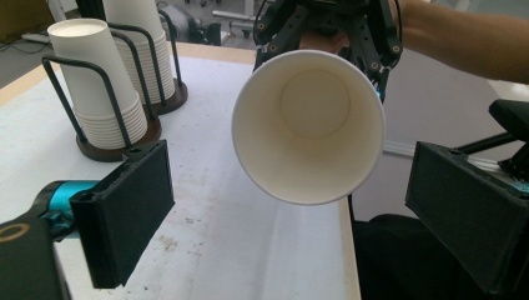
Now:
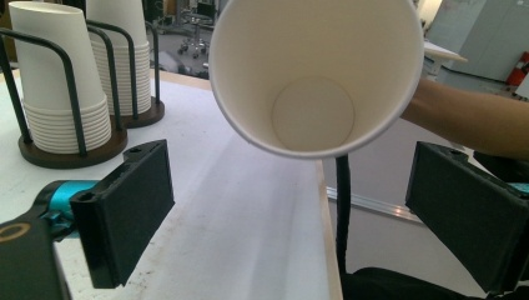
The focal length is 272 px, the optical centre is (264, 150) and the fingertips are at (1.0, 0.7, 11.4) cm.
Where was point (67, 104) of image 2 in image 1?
[111, 110]
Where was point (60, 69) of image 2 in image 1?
[100, 83]
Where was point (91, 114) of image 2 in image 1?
[130, 114]
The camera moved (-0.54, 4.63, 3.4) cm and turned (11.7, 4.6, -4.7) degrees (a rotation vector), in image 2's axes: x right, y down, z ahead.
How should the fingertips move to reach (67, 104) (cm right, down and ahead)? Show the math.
Match in image 1: (111, 110)
Lens distortion: small
Without the rotation = (111, 110) rotated by (-11.7, -4.6, 4.7) degrees = (85, 151)
Parallax in y = 151 − 104 = 47 px
Pixels from centre = 151 − 150 = 1 px
Depth = (focal length × move down − pixels from centre × move ahead) ÷ parallax = (272 × 4.63 − 1 × 3.4) ÷ 47 = (1259.36 − 3.4) ÷ 47 = 1255.96 ÷ 47 = 26.7 cm
Right of the camera ≈ -19.5 cm
Down from the camera ≈ -4.6 cm
Offset = (right, down, depth) − fingertips = (-19.5, -4.6, 26.7) − (1.0, 0.7, 11.4) = (-20.5, -5.3, 15.3) cm
Between the fingers? no
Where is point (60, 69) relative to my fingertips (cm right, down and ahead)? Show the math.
Match in image 1: (100, 83)
Lens distortion: small
Without the rotation = (100, 83) rotated by (-11.7, -4.6, 4.7) degrees = (79, 124)
Parallax in y = 124 − 69 = 55 px
Pixels from centre = 124 − 150 = -26 px
Depth = (focal length × move down − pixels from centre × move ahead) ÷ parallax = (272 × 4.63 − (-26) × 3.4) ÷ 55 = (1259.36 − (-88.4)) ÷ 55 = 1347.76 ÷ 55 = 24.5 cm
Right of the camera ≈ -18.6 cm
Down from the camera ≈ -7.4 cm
Offset = (right, down, depth) − fingertips = (-18.6, -7.4, 24.5) − (1.0, 0.7, 11.4) = (-19.6, -8.1, 13.1) cm
Between the fingers? no
